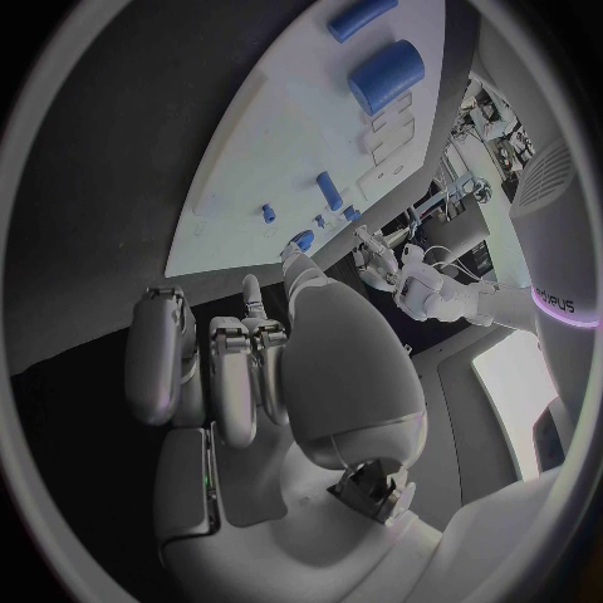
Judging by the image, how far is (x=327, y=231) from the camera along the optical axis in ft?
1.281

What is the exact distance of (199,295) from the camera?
30.9 centimetres

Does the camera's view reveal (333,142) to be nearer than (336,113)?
No

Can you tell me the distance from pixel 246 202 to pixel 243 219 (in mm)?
22

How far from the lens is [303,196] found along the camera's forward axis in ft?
0.644

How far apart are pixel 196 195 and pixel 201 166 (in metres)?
0.020

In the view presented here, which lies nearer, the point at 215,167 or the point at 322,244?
the point at 215,167

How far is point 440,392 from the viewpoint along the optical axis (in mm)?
1427

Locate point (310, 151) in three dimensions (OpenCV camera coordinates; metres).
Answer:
(0.014, -0.114, 0.138)

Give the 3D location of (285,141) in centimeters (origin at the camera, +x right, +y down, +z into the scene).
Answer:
(-0.9, -10.4, 11.4)

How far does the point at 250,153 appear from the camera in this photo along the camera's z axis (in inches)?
4.25

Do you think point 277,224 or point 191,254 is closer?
point 191,254

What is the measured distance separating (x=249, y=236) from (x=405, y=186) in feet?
1.436

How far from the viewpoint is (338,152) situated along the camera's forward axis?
0.166 m

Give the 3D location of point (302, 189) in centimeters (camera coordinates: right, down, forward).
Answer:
(0.6, -10.5, 18.2)

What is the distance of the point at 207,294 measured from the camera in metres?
0.327

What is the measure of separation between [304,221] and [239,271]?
0.500ft

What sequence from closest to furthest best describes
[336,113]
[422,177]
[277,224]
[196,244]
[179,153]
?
[179,153] → [336,113] → [196,244] → [277,224] → [422,177]

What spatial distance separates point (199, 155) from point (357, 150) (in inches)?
7.20

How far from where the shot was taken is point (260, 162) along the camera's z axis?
0.395ft

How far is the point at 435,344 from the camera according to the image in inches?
80.03

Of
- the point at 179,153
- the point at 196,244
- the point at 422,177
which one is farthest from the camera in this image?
the point at 422,177

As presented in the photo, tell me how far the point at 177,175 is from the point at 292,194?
0.397 feet
